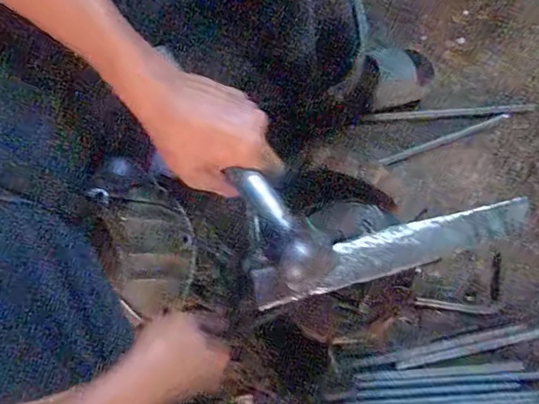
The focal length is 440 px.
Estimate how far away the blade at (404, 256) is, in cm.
44.8
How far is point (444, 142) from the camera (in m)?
0.806
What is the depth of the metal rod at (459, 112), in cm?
81.8
